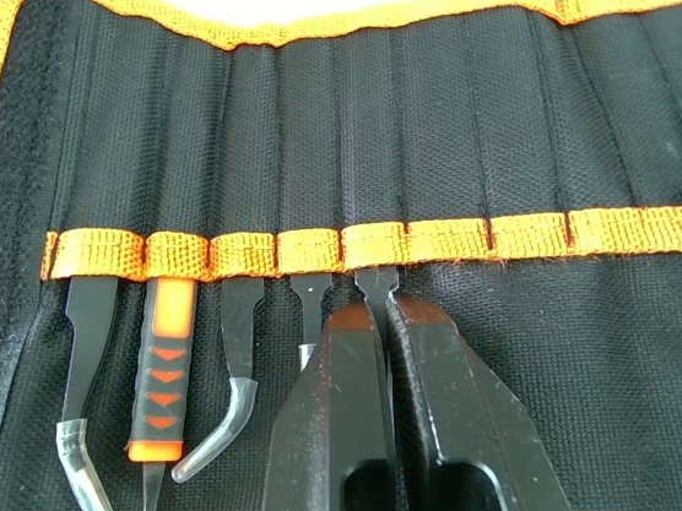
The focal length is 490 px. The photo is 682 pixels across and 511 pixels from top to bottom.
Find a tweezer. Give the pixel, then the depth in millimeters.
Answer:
[371,283], 100 millimeters

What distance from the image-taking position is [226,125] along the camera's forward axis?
118 millimetres

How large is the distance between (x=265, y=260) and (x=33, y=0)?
0.087 metres

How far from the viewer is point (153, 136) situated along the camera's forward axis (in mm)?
112

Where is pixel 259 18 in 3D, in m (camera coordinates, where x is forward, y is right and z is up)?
(0.128, -0.022, 0.063)

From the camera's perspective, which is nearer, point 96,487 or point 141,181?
point 96,487

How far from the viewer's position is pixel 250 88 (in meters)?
0.121

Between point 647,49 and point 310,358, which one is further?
point 647,49

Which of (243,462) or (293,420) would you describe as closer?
(293,420)

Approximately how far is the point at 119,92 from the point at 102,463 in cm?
8.3

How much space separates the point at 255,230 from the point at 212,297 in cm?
1.7

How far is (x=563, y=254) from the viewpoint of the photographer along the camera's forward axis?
9.8 cm

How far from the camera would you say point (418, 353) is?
71mm

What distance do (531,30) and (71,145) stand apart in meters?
0.112

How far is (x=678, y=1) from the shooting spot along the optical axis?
11.6cm

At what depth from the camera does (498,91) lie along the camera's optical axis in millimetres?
113

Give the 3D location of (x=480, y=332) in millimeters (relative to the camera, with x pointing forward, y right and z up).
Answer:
(96, 28, -15)

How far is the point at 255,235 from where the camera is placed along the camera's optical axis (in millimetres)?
106
